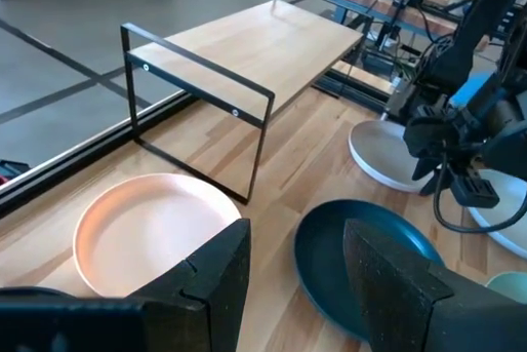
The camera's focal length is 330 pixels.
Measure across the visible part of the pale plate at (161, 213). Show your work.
Physical size ≈ 17.8 cm
Edge pixels: (79, 272), (204, 182)
Apparent size = √((204 - 79)² + (272 - 182)²) = 154 px
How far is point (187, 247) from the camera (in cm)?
39.7
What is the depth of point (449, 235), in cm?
50.7
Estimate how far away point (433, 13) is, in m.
1.436
